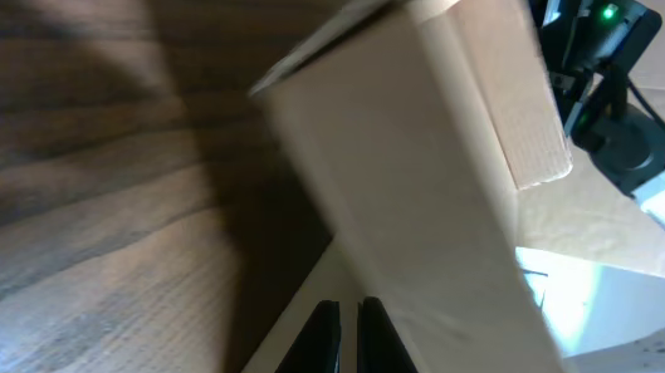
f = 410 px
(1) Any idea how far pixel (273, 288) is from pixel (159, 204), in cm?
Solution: Just about 8.9 cm.
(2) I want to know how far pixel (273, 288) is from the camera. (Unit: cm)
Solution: About 19.0 cm from the camera.
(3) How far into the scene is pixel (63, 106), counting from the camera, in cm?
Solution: 8.6 cm.
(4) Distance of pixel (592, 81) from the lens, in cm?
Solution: Somewhere near 33.0 cm.
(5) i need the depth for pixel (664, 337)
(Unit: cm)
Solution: Maybe 42.2 cm.
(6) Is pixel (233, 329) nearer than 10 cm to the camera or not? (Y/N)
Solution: N
